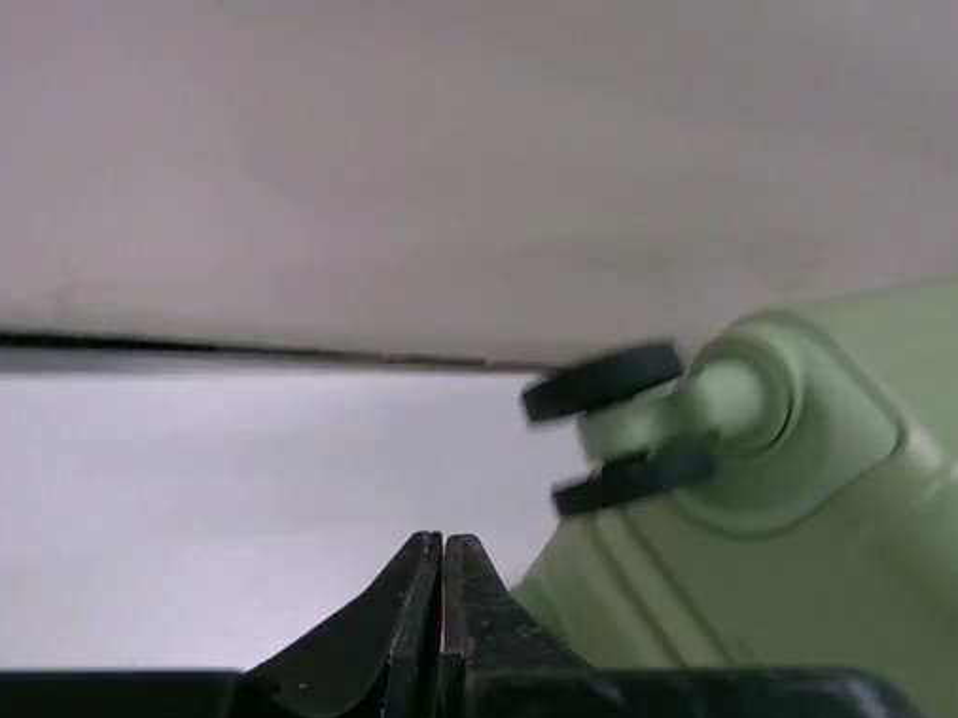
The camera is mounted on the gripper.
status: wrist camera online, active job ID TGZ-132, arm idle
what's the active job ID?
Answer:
The active job ID is TGZ-132.
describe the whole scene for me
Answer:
A pale green plastic object with a pair of dark wheels sticking out fills the right side. Behind it are a bright white surface below and a duller greyish one above, with a dark line between them on the left. The black gripper fingers come in from the bottom edge.
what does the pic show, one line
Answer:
A close, slightly blurry view of a light green plastic item with dark wheels, seen past closed black gripper fingers against plain pale surfaces.
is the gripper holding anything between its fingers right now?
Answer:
No, the fingers are closed together with nothing held between them.
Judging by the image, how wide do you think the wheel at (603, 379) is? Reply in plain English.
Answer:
2 cm
